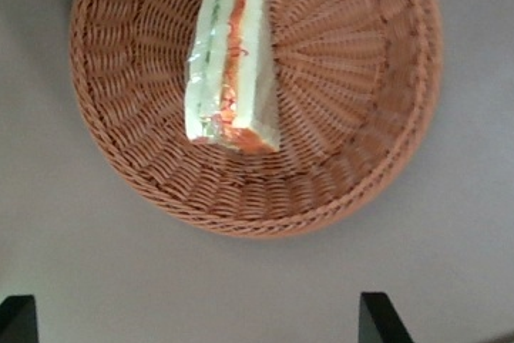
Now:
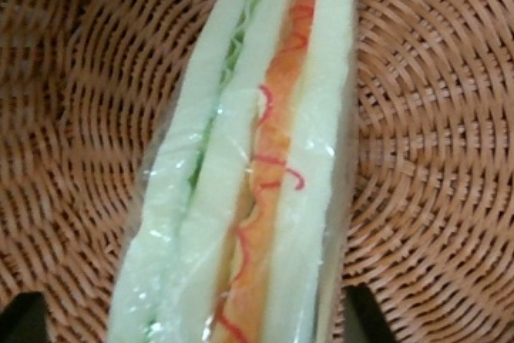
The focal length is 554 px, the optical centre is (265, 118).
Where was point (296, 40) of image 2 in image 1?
[240, 4]
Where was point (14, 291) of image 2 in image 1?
[126, 143]
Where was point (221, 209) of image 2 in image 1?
[218, 66]
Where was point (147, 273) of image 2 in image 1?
[195, 90]
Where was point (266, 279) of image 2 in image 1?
[237, 83]
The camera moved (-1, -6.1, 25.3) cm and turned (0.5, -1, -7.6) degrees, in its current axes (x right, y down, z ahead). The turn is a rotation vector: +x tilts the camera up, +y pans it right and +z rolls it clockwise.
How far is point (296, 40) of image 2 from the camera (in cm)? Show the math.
Same point in image 1: (240, 4)
Lens distortion: small
Without the rotation = (240, 4) rotated by (-0.5, 1, 7.6) degrees = (265, 7)
Disparity in y = 7 - 40 = -33 px
Pixels from centre = 7 - 118 = -111 px
Depth = (focal length * move down - pixels from centre * move ahead) / disparity = (554 * (-6.1) - (-111) * 25.3) / (-33) = (-3379.4 - (-2808.3)) / (-33) = -571.1 / (-33) = 17.3 cm
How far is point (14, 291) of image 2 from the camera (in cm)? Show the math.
Same point in image 1: (126, 143)
Lens distortion: small
Without the rotation = (126, 143) rotated by (-0.5, 1, 7.6) degrees = (134, 130)
Disparity in y = 130 - 291 = -161 px
Pixels from centre = 130 - 118 = 12 px
Depth = (focal length * move down - pixels from centre * move ahead) / disparity = (554 * (-6.1) - 12 * 25.3) / (-161) = (-3379.4 - 303.6) / (-161) = -3683 / (-161) = 22.9 cm
